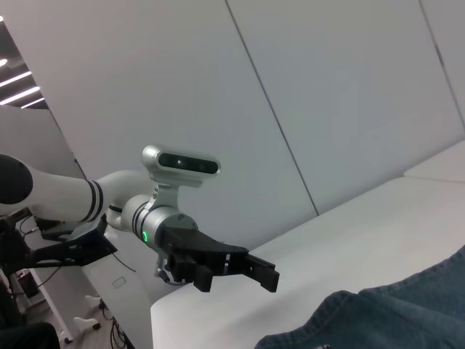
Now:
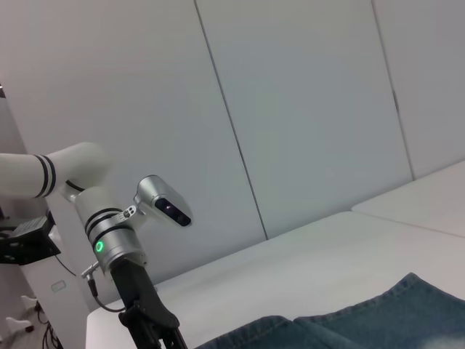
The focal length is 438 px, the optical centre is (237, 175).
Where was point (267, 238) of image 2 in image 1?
[317, 213]
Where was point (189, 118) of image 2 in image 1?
[226, 102]
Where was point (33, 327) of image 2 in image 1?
[99, 324]
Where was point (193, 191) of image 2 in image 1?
[238, 175]
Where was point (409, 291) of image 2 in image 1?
out of view
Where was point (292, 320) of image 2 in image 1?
[357, 293]
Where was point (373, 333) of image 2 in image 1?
[445, 298]
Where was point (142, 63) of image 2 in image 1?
[173, 53]
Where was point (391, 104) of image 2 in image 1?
[434, 60]
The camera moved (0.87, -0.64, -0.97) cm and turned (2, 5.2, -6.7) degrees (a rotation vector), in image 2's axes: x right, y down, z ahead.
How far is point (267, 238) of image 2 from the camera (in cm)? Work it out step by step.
In image 1: (317, 213)
Lens distortion: small
Without the rotation = (317, 213) rotated by (-2, -5.2, 6.7) degrees = (271, 235)
Shift in x = 271 − 267 = 4 px, too small to triangulate
Depth by eye ≈ 95.9 cm
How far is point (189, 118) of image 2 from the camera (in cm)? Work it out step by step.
In image 1: (226, 102)
Lens distortion: small
Without the rotation = (226, 102) rotated by (-2, -5.2, 6.7) degrees = (194, 114)
Shift in x = 194 − 189 = 5 px, too small to triangulate
Depth by eye ≈ 88.6 cm
